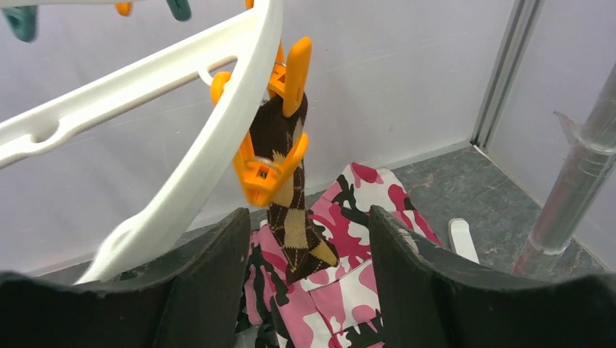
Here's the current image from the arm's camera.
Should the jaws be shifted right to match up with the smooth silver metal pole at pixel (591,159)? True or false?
true
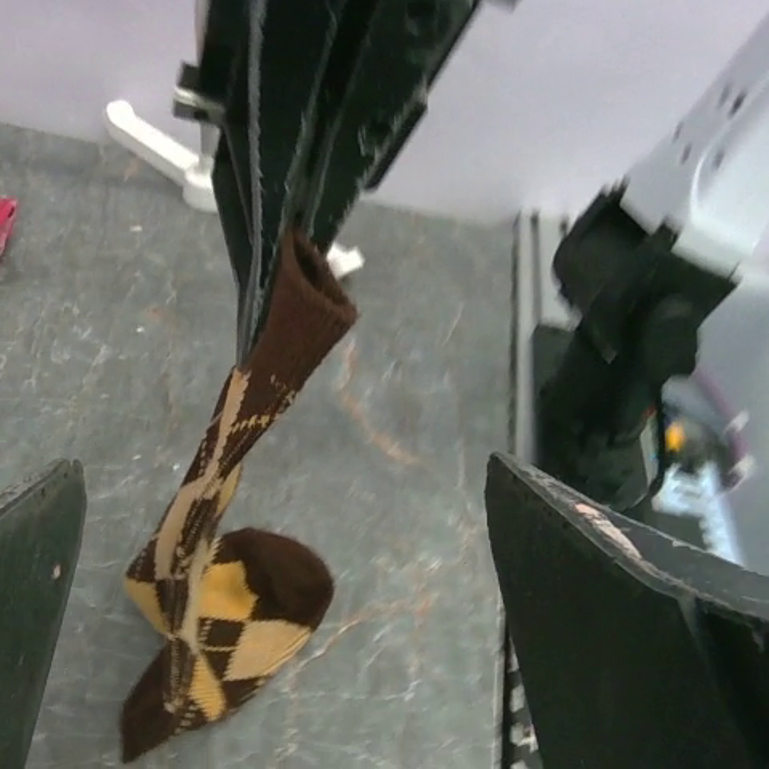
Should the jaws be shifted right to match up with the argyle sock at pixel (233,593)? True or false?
false
